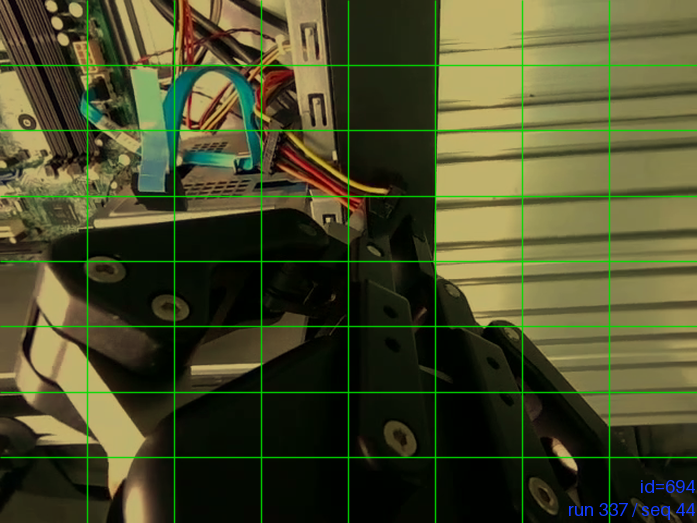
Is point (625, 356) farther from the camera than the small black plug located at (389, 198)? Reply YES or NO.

YES

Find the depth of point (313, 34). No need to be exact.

From the viewpoint of this photo, point (313, 34) is 14cm away.

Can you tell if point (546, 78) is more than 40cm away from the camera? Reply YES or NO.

NO

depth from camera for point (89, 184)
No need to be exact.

The z-distance from the camera to point (89, 184) is 33cm.

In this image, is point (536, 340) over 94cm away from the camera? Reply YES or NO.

NO

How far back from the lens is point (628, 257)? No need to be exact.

The depth of point (628, 257) is 38cm.

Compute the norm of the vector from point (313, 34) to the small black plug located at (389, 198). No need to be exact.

The Euclidean distance from point (313, 34) to the small black plug located at (389, 198) measures 6cm.

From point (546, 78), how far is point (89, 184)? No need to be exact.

The direct distance between point (546, 78) and point (89, 184) works out to 35cm.

